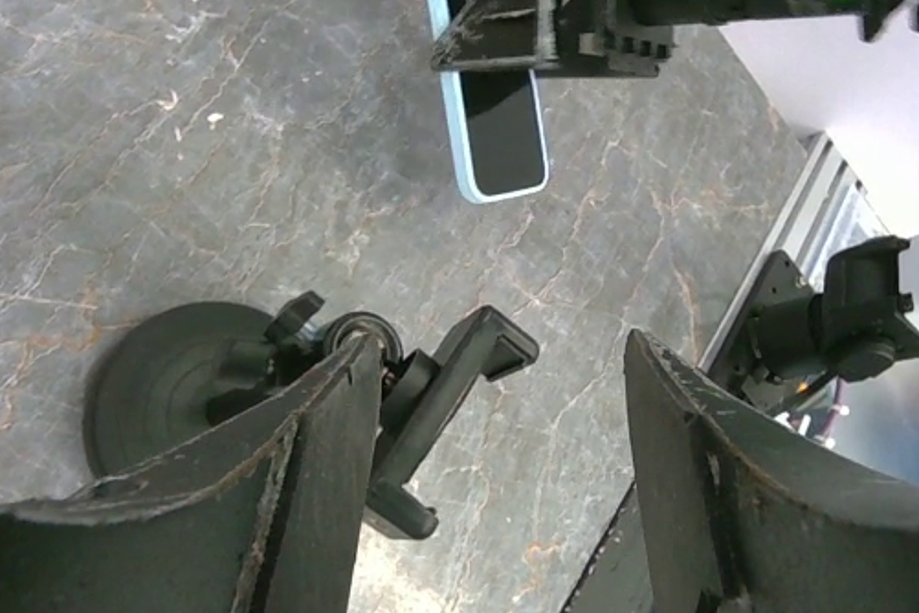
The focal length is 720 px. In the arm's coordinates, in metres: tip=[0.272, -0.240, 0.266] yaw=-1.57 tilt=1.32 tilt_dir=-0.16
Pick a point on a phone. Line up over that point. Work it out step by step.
Phone: pixel (492, 107)
Going straight down, the gripper lands at: (223, 464)
Gap right in the picture ≈ 0.098 m
Gap up in the picture ≈ 0.191 m
Picture right, in the arm's axes = (cos(yaw), sin(yaw)) = (cos(-1.57), sin(-1.57)) = (0.001, -1.000)
Picture up, in the arm's axes = (-sin(yaw), cos(yaw)) = (1.000, 0.001)
Move = gap right · picture right + gap up · picture up = 0.098 · (0.001, -1.000) + 0.191 · (1.000, 0.001) = (0.191, -0.098) m
New position = tip + move = (0.272, -0.240) + (0.191, -0.098) = (0.463, -0.338) m
Distance to move = √(0.191² + (-0.098)²) = 0.215 m
Lined up already (within 0.02 m)? 0.215 ≥ 0.02, so no
